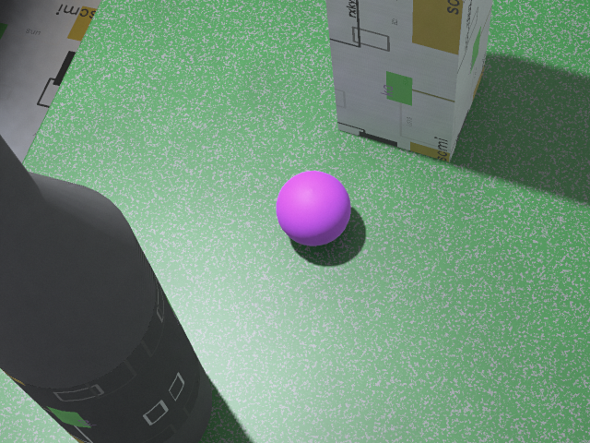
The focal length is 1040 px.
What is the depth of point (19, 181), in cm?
34.4
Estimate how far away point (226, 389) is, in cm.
57.4
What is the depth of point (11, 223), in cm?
34.9
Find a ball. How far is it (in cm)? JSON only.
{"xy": [312, 208], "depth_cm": 57.4}
